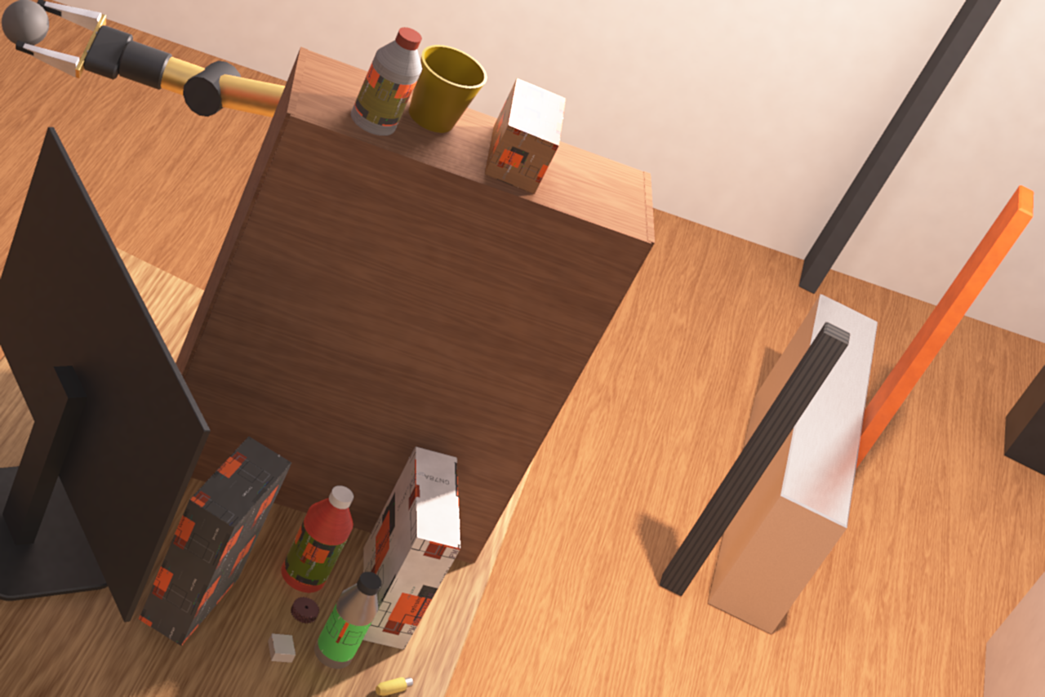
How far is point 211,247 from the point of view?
4.608 metres

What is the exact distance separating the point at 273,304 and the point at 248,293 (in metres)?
0.035

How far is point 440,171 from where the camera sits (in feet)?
8.169

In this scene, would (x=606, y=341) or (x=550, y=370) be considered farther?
(x=606, y=341)

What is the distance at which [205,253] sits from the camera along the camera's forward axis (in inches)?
180.42

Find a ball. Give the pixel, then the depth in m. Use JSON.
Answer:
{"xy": [24, 22], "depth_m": 2.842}

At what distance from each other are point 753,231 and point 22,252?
325.4cm

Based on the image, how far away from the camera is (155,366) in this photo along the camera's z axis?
2292 millimetres

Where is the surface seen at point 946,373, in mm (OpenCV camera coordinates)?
(1162, 68, 5477)

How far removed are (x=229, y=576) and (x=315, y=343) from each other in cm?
32.8

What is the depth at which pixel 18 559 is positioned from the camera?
8.429 feet

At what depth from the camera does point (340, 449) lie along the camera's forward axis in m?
2.779

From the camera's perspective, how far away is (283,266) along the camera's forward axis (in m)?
2.585

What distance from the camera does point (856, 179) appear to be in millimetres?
5409

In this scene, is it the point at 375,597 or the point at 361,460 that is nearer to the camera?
the point at 375,597

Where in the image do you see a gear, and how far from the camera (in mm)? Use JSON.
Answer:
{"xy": [304, 610], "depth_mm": 2697}

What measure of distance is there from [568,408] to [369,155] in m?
2.265

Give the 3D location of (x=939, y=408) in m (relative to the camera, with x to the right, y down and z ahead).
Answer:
(1.111, 0.160, 5.329)
